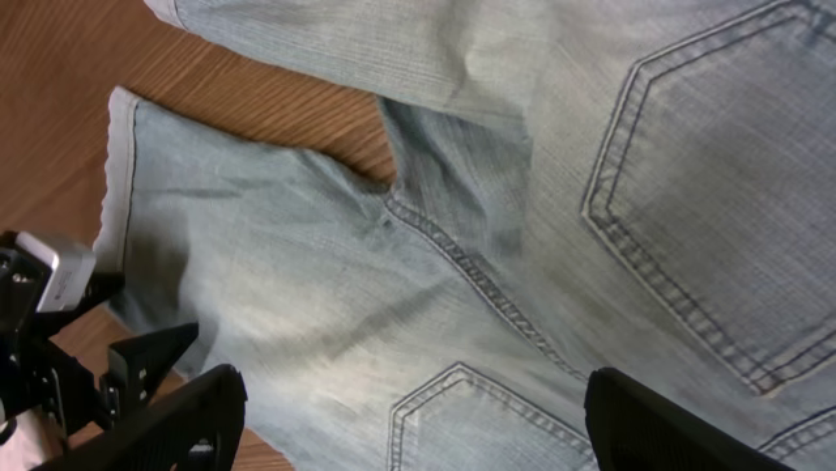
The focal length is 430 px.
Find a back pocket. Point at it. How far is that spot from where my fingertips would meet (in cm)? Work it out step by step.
Where the fingertips would meet: pixel (413, 389), depth ≈ 9.5 cm
Back pocket: pixel (709, 203), depth ≈ 19.3 cm
Ahead = object depth - fingertip depth = 19.3 - 9.5 = 9.8 cm
Right of the fingertips ≈ 13.6 cm
Down from the fingertips ≈ -4.9 cm
Straight-line distance = √(ahead² + right² + down²) = √(9.8² + 13.6² + (-4.9)²) = 17.5 cm
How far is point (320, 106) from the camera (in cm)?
27.0
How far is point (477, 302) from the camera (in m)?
0.251
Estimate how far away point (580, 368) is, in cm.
22.4
